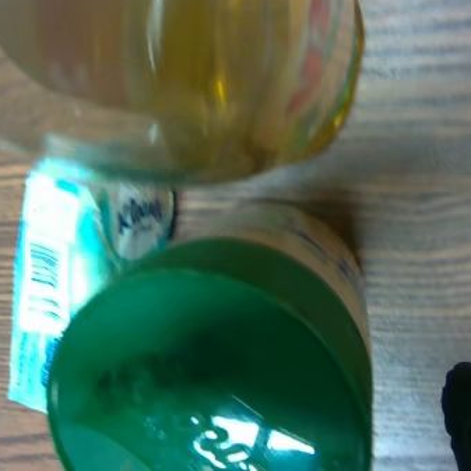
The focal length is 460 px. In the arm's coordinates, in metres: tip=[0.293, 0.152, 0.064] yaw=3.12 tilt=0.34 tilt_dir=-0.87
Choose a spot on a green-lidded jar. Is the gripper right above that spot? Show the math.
Green-lidded jar: pixel (211, 373)
Going straight down, the gripper lands at: (226, 383)
Offset right in the image ≈ 0.000 m
Offset up in the image ≈ 0.008 m
Image right, in the arm's axes = (cos(yaw), sin(yaw)) = (cos(3.12), sin(3.12)) = (-1.000, 0.022)
Image up, in the arm's axes = (-sin(yaw), cos(yaw)) = (-0.022, -1.000)
Move = offset right · image right + offset up · image up = 0.000 · (-1.000, 0.022) + 0.008 · (-0.022, -1.000) = (0.000, -0.008) m
New position = tip + move = (0.293, 0.152) + (0.000, -0.008) = (0.293, 0.144) m
Length of the move = √(0.000² + (-0.008)²) = 0.008 m
Lined up (within 0.02 m)? 0.008 < 0.02, so yes
